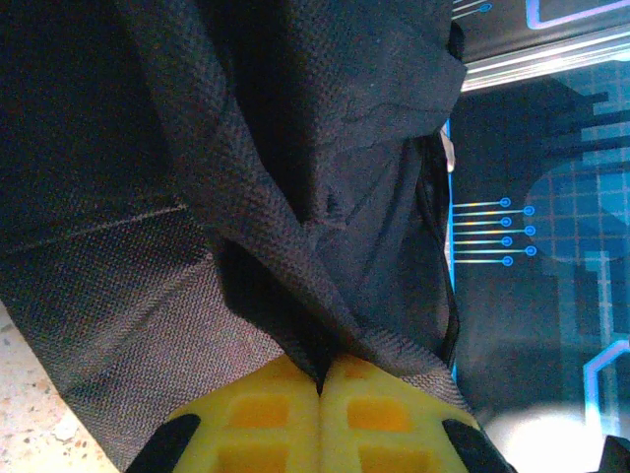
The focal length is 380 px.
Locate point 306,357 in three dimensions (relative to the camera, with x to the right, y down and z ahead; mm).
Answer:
(-2, 25, 80)

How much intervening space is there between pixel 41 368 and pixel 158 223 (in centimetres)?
6.8

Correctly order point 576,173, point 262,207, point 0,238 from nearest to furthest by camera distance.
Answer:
point 262,207, point 0,238, point 576,173

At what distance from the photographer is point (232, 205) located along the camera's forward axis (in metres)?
0.075

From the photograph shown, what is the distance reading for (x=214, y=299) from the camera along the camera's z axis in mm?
116

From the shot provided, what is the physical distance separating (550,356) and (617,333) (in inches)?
4.20

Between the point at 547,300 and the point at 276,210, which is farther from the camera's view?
the point at 547,300

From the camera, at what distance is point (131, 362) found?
11.1 centimetres

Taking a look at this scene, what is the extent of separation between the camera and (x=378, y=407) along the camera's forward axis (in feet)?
0.232

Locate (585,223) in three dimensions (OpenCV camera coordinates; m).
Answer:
(0.467, -0.022, 0.655)

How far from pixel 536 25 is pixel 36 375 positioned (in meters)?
0.782

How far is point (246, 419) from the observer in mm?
69

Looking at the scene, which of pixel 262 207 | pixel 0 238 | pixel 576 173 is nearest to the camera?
pixel 262 207

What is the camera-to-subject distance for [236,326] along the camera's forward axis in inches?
4.84

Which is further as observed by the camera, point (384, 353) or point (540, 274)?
point (540, 274)

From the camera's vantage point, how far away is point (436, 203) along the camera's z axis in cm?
29.2

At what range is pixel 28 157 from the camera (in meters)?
0.093

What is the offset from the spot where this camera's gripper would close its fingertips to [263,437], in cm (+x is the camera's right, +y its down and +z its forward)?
(-0.9, -0.3, -3.4)

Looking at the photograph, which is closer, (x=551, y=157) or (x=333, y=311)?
(x=333, y=311)

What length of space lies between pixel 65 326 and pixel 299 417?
73mm

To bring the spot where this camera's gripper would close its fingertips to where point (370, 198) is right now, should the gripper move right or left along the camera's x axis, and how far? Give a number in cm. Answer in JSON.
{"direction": "right", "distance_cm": 2.6}

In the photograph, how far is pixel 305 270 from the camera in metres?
0.078

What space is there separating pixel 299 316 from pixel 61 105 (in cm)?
7.9

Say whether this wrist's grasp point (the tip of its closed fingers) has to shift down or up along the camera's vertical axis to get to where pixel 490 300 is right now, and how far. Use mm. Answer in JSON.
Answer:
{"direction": "down", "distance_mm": 87}

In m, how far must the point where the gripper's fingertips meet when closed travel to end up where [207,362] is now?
0.046

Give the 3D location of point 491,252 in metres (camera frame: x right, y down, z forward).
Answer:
(0.337, 0.032, 0.727)

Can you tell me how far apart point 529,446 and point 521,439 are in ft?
0.050
